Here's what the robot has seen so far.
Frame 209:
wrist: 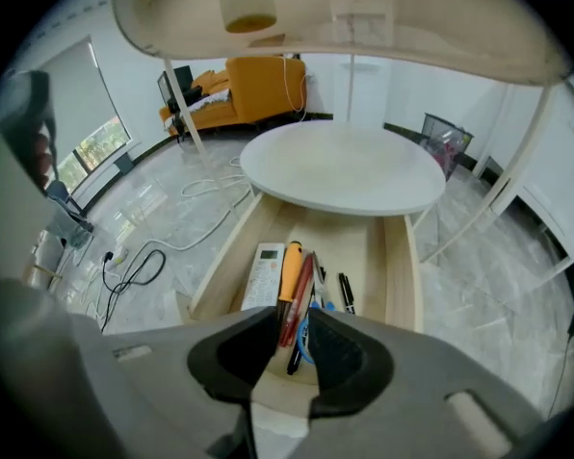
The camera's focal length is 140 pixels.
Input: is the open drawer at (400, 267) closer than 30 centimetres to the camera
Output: yes
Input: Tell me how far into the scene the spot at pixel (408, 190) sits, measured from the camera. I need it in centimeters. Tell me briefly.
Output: Somewhere near 16.4 centimetres.
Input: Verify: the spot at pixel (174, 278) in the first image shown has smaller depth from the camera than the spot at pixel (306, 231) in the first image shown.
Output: no
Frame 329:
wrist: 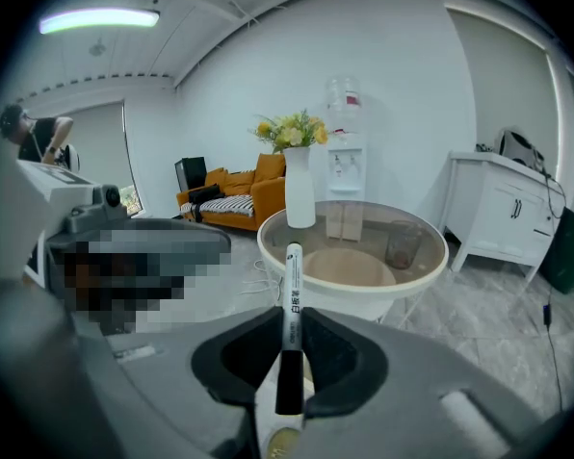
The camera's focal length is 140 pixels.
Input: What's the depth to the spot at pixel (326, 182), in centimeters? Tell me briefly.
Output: About 109.9 centimetres.
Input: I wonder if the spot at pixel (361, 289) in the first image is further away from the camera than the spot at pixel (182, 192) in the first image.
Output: no
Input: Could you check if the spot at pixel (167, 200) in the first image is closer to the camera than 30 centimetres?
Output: no
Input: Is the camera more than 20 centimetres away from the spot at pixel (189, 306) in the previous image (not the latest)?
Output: no
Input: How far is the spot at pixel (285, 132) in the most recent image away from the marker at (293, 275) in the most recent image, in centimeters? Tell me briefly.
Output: Looks like 36.4 centimetres.
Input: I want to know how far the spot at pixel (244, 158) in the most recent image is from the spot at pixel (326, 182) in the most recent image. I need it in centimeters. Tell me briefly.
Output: Straight line: 127.2 centimetres.
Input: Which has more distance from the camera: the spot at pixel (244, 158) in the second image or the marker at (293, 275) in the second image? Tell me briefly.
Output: The spot at pixel (244, 158) in the second image sits farther back.
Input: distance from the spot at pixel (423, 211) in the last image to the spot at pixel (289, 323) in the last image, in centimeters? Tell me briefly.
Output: Roughly 153.6 centimetres in a straight line.
